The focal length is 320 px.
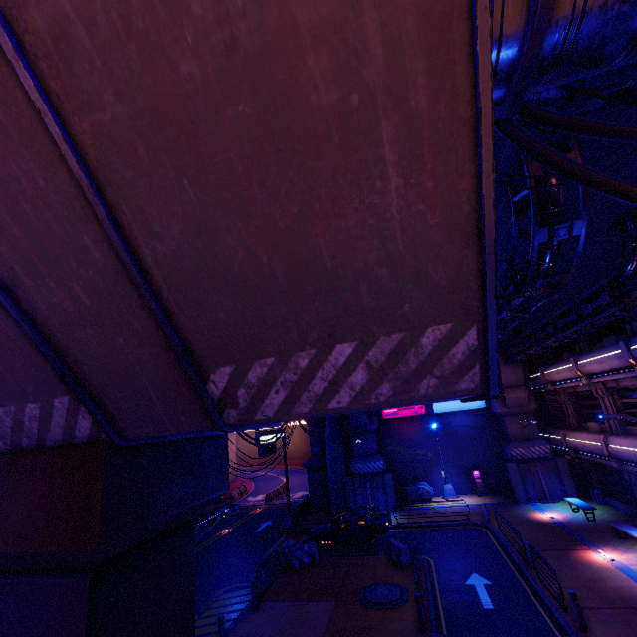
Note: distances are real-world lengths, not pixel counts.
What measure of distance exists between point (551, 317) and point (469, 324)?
57.8 feet

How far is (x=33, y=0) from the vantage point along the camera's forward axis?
1982 mm

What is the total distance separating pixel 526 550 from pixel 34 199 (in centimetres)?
2040

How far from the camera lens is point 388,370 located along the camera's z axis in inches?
120

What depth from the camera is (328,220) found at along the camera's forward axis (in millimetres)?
2441

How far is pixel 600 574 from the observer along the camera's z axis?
1327cm

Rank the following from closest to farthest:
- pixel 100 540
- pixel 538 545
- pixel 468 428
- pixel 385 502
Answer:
pixel 100 540 → pixel 538 545 → pixel 385 502 → pixel 468 428

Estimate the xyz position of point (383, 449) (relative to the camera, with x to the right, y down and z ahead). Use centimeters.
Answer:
(622, 1248, 3038)

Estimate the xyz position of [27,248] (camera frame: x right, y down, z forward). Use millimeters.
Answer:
(-2562, -617, 2803)

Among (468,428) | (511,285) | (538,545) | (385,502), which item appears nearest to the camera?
(511,285)

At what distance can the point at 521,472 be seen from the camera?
24.1 m

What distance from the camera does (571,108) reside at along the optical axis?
4777mm

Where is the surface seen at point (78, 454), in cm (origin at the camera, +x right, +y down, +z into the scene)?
(-301, 170, 399)

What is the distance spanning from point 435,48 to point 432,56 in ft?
0.13

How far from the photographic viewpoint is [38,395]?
12.1 ft

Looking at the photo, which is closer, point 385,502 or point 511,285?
point 511,285

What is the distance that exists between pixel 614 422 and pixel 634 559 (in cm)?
703

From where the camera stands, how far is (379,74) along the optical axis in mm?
1989

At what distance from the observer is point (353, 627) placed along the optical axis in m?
11.9

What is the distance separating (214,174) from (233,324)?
1.28m

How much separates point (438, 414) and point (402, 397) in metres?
29.9

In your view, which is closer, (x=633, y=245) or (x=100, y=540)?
(x=100, y=540)

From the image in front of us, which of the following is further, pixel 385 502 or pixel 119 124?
pixel 385 502
